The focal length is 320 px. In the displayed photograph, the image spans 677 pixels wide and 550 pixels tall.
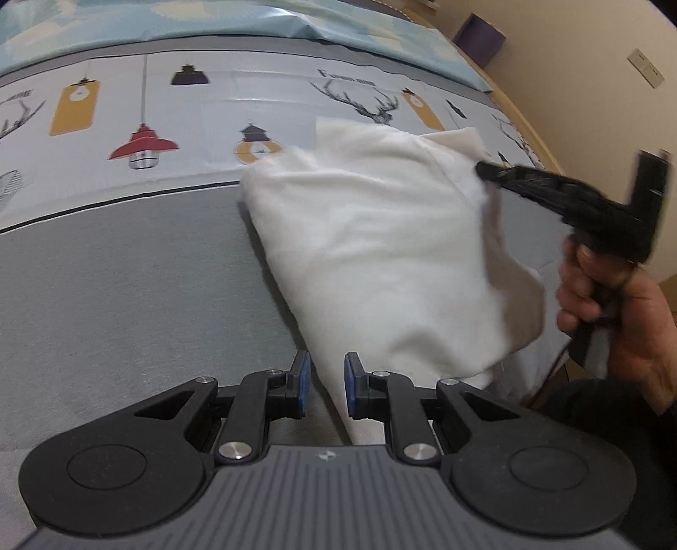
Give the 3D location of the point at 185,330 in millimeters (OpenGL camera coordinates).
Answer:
(-111, -35, -219)

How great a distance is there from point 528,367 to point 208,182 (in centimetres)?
44.1

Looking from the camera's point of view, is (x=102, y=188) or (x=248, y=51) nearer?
(x=102, y=188)

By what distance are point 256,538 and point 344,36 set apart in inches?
30.82

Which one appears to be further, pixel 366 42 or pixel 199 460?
pixel 366 42

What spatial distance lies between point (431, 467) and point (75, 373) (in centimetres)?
23.9

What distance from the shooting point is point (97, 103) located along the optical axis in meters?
0.262

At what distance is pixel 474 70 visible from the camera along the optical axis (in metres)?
0.832

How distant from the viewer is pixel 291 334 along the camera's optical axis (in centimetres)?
25.2

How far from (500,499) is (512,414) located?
0.037m

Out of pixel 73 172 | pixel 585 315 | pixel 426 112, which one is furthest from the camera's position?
pixel 426 112

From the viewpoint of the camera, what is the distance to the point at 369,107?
460 mm

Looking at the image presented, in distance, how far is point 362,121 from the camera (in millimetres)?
430

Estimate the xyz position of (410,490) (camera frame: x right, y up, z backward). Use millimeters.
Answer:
(15, -38, -49)

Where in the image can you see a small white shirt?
(381, 253)

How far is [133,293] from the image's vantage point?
21.2 centimetres

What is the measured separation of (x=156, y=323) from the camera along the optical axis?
0.212 metres

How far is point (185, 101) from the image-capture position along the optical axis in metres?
0.316

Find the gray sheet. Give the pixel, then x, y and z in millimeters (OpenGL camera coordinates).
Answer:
(118,279), at (-170, 5, -211)
